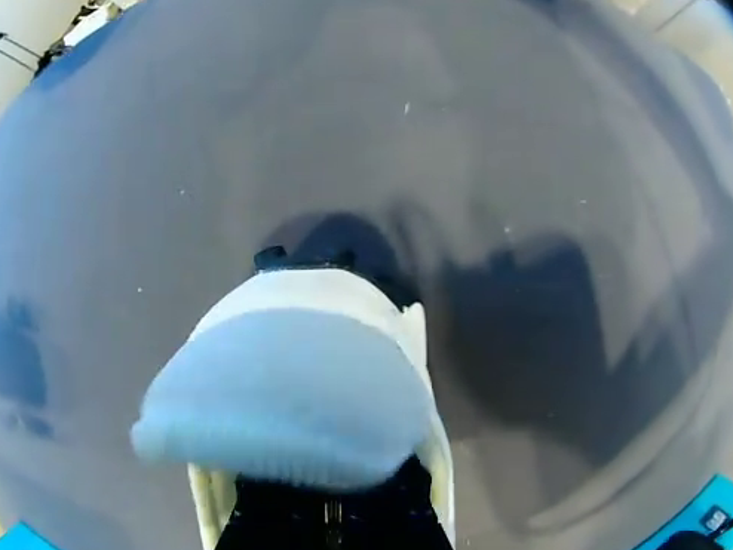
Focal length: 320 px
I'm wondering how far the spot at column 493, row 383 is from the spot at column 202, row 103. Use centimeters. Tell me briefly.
Close to 23.6 centimetres.

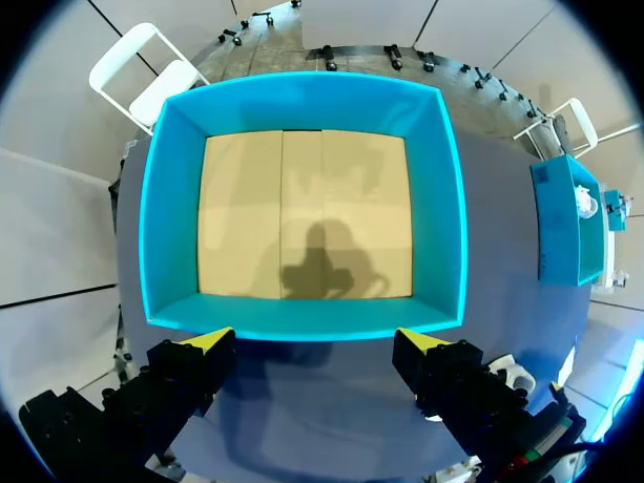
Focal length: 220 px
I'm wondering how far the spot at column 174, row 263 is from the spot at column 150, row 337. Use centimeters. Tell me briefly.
Close to 22.9 centimetres.

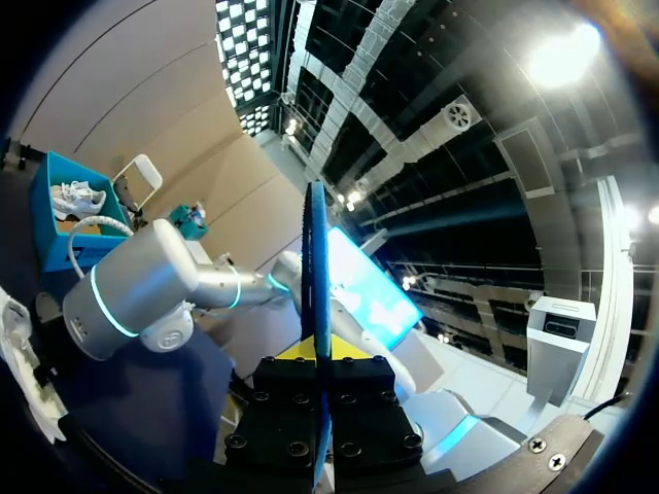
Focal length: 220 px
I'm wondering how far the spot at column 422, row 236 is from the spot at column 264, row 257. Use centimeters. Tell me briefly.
Close to 504.3 centimetres.

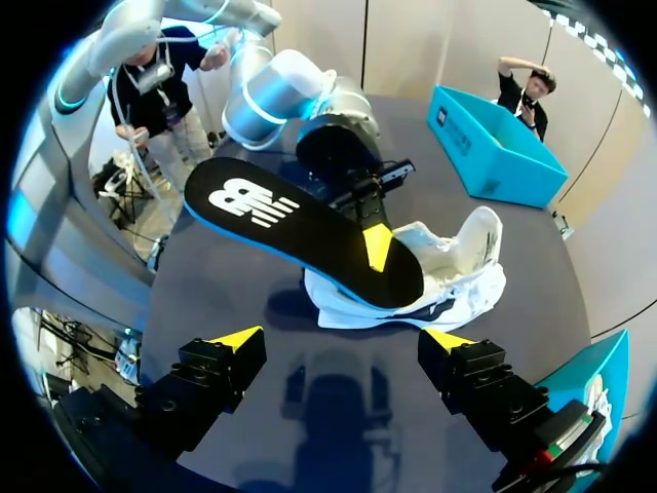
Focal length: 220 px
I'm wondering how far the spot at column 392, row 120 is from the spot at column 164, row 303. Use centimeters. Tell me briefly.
Close to 73.9 centimetres.

